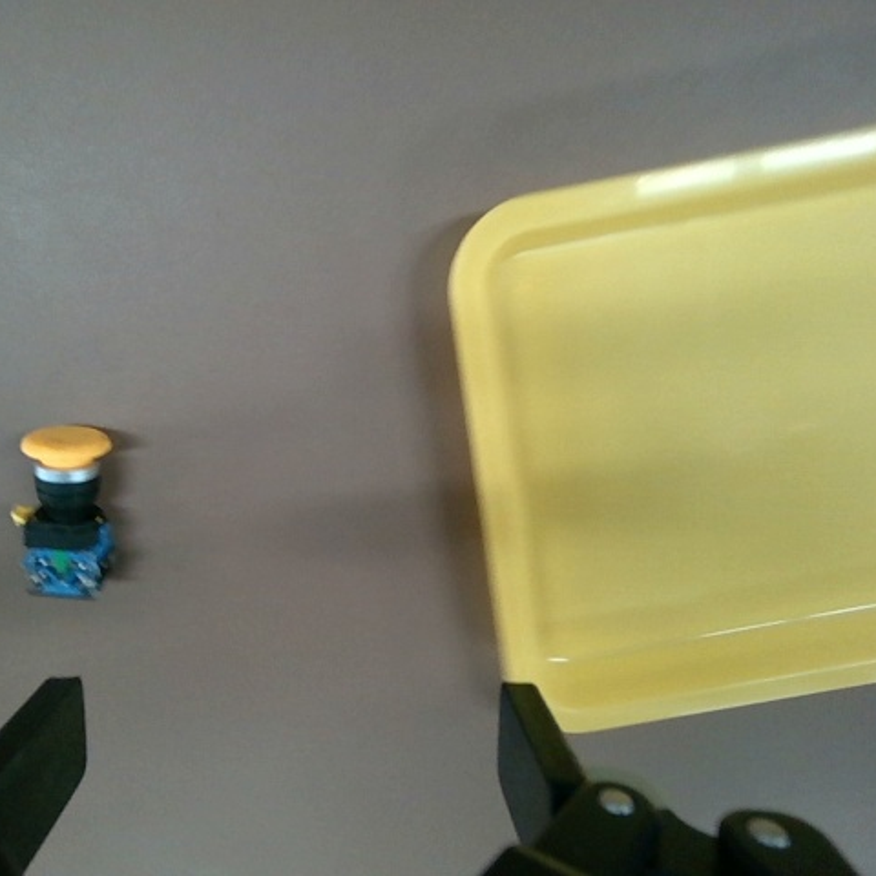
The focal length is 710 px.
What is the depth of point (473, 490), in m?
0.353
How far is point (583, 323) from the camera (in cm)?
33.6
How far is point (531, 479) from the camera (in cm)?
35.4
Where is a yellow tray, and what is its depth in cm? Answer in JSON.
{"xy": [692, 342], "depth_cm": 33.8}
